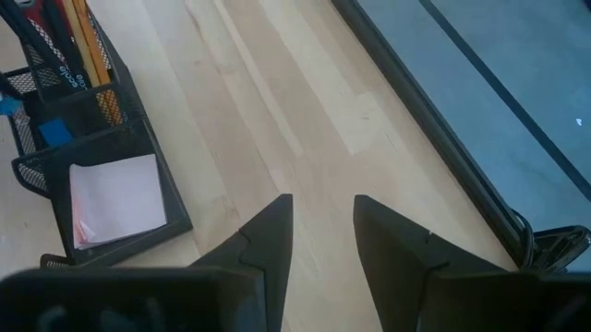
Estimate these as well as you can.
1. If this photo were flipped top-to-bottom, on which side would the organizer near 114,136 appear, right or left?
left
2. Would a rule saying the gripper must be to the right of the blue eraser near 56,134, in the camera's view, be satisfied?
yes
